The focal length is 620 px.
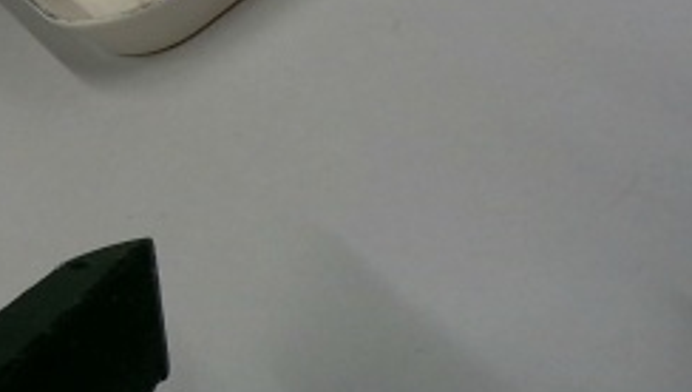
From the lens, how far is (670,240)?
0.362ft

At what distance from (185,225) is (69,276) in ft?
0.21

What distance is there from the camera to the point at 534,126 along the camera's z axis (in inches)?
5.28

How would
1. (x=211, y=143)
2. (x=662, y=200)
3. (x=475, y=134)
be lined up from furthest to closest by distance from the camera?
(x=211, y=143) → (x=475, y=134) → (x=662, y=200)

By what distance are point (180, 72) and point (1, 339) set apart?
0.12 meters

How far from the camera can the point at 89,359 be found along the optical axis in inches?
2.92

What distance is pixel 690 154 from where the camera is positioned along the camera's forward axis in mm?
119

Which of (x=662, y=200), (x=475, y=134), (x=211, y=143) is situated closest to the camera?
(x=662, y=200)

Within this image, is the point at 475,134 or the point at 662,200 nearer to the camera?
the point at 662,200

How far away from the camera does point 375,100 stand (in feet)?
0.49

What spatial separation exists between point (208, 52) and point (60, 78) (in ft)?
0.15

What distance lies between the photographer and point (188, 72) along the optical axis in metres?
0.18

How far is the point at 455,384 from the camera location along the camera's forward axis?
0.11 metres

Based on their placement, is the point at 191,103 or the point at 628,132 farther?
the point at 191,103

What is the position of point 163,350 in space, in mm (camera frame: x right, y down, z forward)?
(-27, 23, 93)

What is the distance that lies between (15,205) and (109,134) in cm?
2.9

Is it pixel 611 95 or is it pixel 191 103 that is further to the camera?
pixel 191 103

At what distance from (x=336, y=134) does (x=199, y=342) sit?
5.6 cm

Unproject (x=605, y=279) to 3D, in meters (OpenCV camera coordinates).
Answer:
(0.048, 0.015, 0.110)

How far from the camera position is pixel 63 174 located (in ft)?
0.55

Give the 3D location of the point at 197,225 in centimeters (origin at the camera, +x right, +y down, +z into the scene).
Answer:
(-3.3, 0.7, 14.4)

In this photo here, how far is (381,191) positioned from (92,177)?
7.7cm

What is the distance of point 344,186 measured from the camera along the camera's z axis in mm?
139
